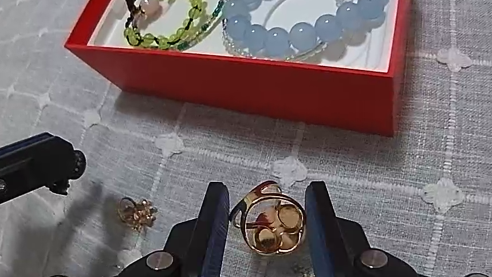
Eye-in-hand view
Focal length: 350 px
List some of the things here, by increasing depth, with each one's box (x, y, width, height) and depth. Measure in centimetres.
gold flower jewelry: [230, 180, 76, 76]; 13.0 cm
gold flower jewelry: [117, 197, 41, 36]; 18.0 cm

